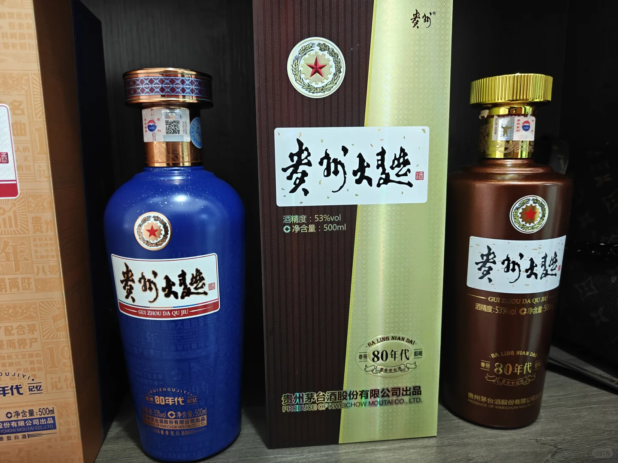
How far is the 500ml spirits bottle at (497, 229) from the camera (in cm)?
30.4
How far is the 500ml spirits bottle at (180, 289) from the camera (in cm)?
27.9
